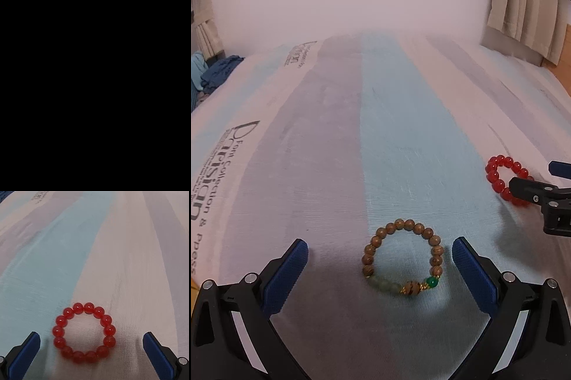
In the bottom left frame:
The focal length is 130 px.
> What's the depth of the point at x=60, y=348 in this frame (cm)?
about 12.3cm
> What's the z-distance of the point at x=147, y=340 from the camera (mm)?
about 103mm
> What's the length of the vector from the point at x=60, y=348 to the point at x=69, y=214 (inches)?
about 14.2in
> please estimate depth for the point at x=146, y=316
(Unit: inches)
about 6.0in
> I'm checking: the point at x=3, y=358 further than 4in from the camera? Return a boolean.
false
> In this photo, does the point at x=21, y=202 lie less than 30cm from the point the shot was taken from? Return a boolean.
false
